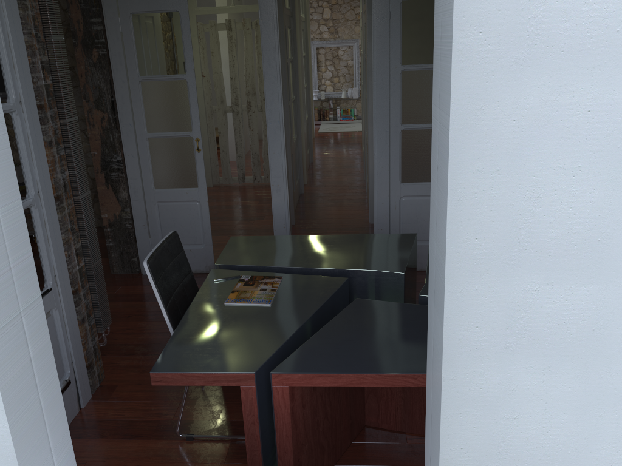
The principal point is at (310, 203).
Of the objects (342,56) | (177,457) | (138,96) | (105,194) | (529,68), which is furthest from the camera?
(342,56)

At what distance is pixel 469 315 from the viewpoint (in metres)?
1.27

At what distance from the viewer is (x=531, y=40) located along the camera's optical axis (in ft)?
3.56

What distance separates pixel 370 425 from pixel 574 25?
83.7 inches

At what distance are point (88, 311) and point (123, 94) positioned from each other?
1823 mm

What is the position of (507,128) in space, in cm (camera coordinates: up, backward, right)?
(16, -114, 42)

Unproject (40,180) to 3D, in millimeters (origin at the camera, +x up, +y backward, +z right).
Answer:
(105, -2504, -1260)

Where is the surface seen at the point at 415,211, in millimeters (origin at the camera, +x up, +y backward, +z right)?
(-66, -4202, 814)

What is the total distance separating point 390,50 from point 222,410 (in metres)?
2.65

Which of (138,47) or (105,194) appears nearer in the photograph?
(138,47)

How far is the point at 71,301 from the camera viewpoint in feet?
9.04

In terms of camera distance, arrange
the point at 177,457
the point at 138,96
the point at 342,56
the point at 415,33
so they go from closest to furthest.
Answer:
the point at 177,457
the point at 415,33
the point at 138,96
the point at 342,56

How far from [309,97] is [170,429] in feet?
20.1

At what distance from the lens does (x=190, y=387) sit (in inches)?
118

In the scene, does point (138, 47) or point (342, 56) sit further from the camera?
point (342, 56)

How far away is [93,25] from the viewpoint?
396 cm

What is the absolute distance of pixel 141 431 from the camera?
2665mm

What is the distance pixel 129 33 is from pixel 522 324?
11.8 feet

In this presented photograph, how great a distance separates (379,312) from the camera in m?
2.36

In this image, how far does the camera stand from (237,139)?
704 centimetres

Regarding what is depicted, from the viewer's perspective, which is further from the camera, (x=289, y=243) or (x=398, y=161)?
(x=398, y=161)

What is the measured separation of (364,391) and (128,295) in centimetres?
229

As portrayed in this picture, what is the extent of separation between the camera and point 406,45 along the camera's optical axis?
385cm
